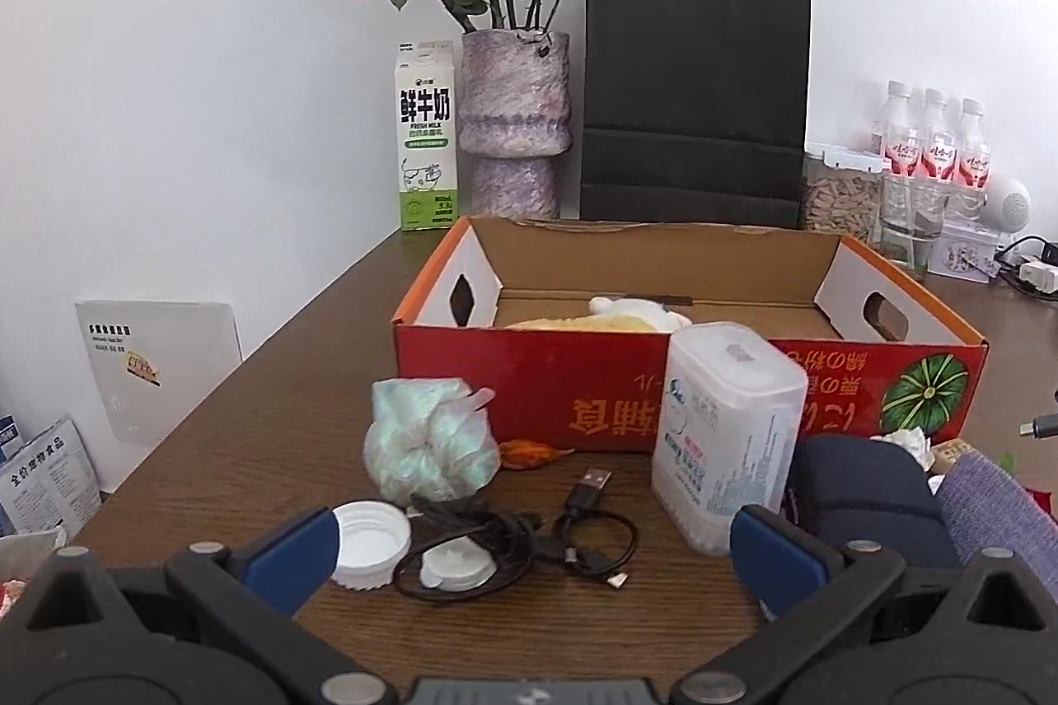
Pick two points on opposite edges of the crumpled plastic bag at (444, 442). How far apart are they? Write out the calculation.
Physical span: about 5.7 cm
Edge pixels: (364, 442), (495, 442)
Apparent span = 495 - 364 = 131 px
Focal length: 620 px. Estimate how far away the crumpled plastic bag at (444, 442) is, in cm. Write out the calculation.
Distance from the camera = focal length * physical span / apparent span = 620 * 5.7 / 131 = 27.0 cm
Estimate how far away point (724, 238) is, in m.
0.494
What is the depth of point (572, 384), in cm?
30.2
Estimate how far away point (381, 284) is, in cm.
56.7
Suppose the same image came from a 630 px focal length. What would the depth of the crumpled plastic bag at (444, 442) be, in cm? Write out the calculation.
Distance from the camera = focal length * physical span / apparent span = 630 * 5.7 / 131 = 27.4 cm
